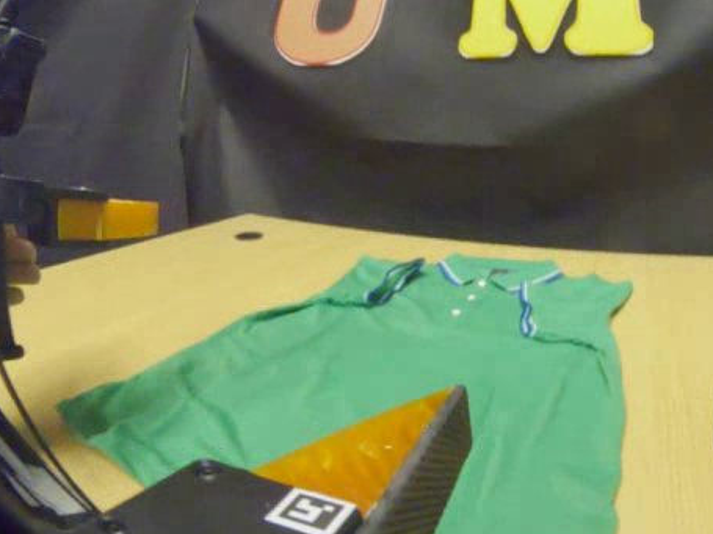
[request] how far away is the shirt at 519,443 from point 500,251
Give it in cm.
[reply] Roughly 51.3 centimetres.
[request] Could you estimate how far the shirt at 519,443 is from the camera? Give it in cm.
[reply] Roughly 34.1 centimetres.
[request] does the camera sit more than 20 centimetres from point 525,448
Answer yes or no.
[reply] Yes.
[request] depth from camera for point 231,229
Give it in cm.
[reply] Roughly 100.2 centimetres.
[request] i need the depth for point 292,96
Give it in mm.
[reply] Roughly 1019 millimetres.
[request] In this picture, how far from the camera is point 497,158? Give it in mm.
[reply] Roughly 808 millimetres.
